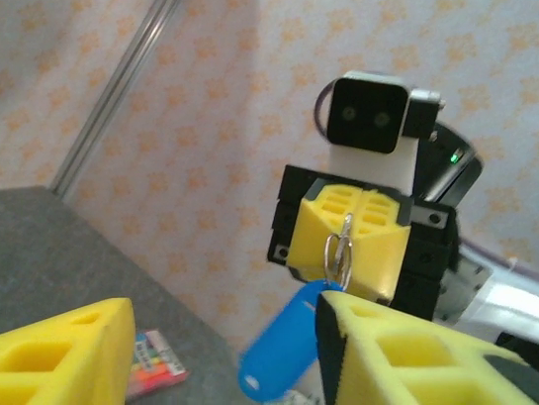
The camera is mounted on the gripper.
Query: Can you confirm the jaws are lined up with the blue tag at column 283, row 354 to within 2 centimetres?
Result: No.
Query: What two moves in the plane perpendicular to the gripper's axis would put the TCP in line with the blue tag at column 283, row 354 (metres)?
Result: 0.019 to the right; 0.044 down
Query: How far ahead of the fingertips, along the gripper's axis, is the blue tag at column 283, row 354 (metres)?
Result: 0.024
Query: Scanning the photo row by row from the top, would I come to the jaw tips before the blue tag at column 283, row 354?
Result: Yes.
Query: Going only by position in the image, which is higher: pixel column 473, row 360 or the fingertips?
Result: The fingertips.
